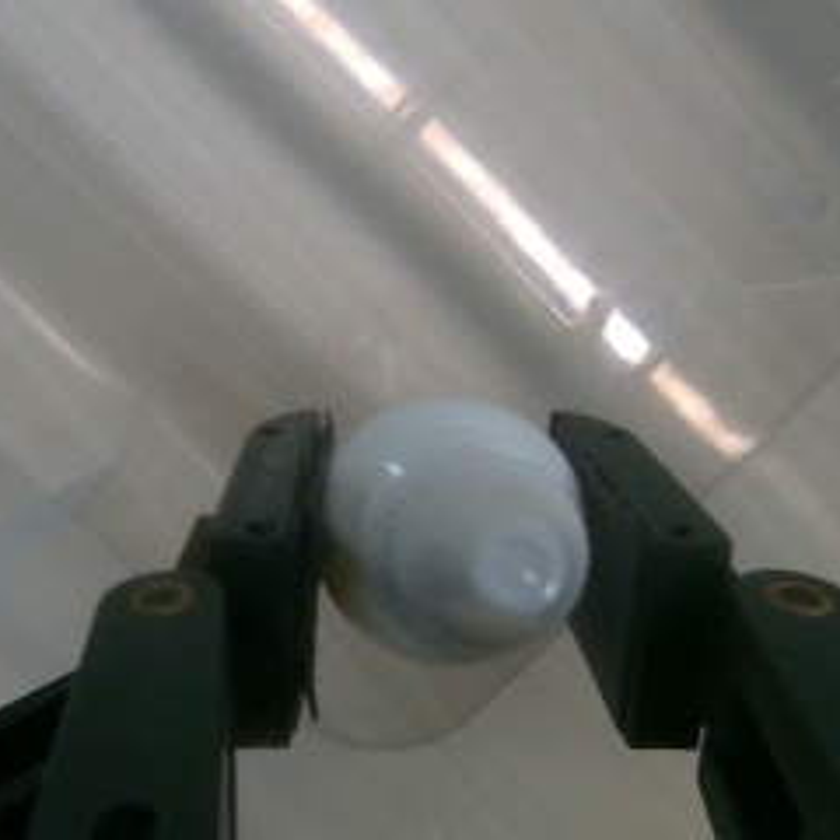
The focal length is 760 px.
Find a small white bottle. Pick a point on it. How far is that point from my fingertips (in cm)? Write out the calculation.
Where the fingertips would meet: pixel (422, 464), depth ≈ 11.2 cm
Small white bottle: pixel (446, 516), depth ≈ 7.7 cm
Forward = object depth - fingertip depth = 7.7 - 11.2 = -3.5 cm
Right of the fingertips ≈ 0.0 cm
Down from the fingertips ≈ 0.3 cm
Straight-line distance = sqrt(forward^2 + right^2 + down^2) = sqrt((-3.5)^2 + 0.0^2 + 0.3^2) = 3.5 cm
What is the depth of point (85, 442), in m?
0.159
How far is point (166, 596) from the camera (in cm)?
7.1
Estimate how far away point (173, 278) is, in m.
0.153
